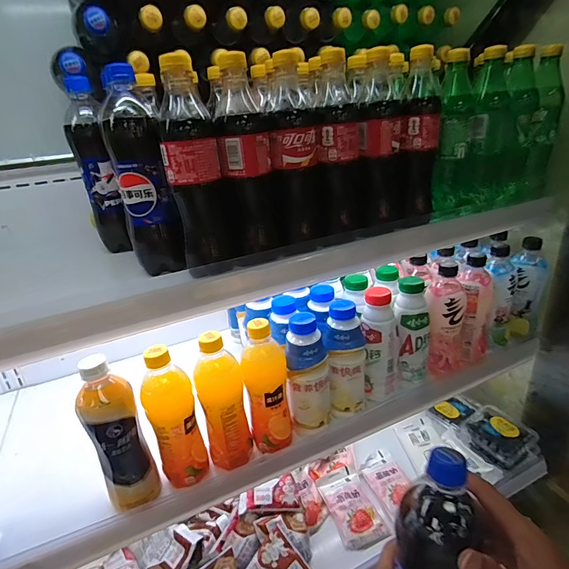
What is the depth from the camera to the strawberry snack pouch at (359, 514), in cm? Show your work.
Edges: (332, 472), (371, 546)
Physical span across the view: about 16.5 cm
Span in the image = sqrt((371 - 332)^2 + (546 - 472)^2) = 84 px
Focal length: about 370 px
Depth = focal length * physical span / span in the image = 370 * 16.5 / 84 = 72.7 cm
